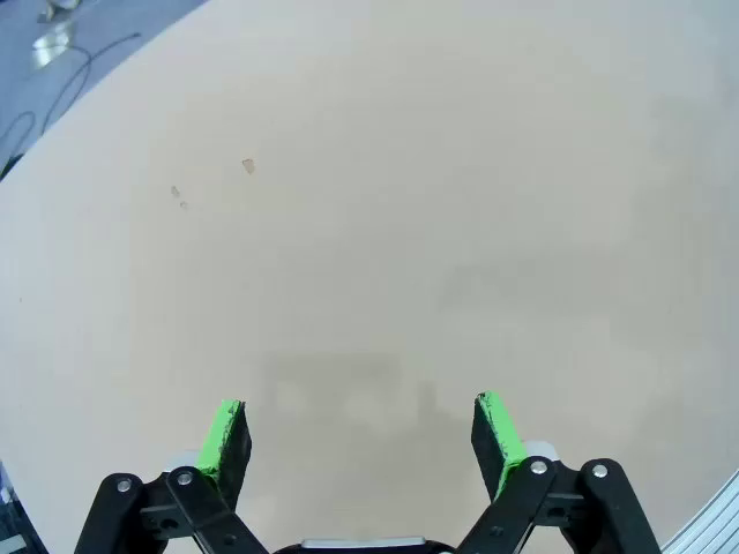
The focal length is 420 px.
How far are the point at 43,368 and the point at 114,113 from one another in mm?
226

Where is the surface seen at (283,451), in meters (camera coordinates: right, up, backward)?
(-0.049, -0.103, -0.244)

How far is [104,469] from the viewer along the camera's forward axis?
255mm

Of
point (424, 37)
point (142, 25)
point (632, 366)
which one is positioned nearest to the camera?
point (632, 366)

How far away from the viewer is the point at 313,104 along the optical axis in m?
0.275

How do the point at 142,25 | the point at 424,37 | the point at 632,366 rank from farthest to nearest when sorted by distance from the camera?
the point at 142,25, the point at 424,37, the point at 632,366

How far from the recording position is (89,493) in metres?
0.254

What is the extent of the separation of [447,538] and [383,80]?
311 millimetres

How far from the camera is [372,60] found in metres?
0.276

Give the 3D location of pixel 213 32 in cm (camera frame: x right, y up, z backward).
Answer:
(-12.7, 21.6, -29.7)

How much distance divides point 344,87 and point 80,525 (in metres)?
0.409

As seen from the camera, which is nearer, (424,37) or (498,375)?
(498,375)

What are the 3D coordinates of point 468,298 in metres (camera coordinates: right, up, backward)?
(0.064, -0.007, -0.247)

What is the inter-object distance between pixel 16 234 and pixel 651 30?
0.616m

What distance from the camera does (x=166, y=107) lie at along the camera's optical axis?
29.0cm

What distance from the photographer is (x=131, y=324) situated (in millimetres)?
267

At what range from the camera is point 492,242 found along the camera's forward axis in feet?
0.822

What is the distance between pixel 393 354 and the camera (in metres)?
0.247

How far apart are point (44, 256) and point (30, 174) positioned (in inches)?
3.78

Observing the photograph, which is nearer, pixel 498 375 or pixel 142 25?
pixel 498 375

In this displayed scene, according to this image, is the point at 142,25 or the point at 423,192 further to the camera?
the point at 142,25

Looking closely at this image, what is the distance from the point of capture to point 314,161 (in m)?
0.269

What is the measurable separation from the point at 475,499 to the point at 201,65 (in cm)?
37.6
